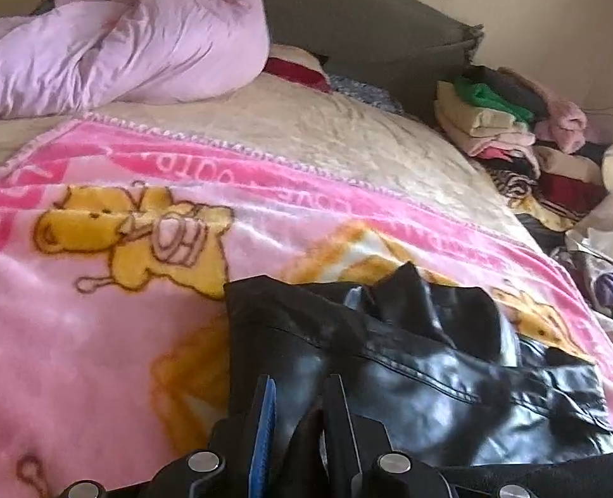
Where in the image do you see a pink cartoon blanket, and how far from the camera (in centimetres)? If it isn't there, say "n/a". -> (x=0, y=335), 20.9 cm
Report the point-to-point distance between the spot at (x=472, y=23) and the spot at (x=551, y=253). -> 134.5 cm
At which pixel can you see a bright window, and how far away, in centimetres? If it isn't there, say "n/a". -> n/a
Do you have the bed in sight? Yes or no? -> yes
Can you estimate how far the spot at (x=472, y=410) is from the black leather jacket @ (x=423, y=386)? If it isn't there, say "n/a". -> 4.9 cm
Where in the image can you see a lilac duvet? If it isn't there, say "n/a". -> (x=94, y=57)
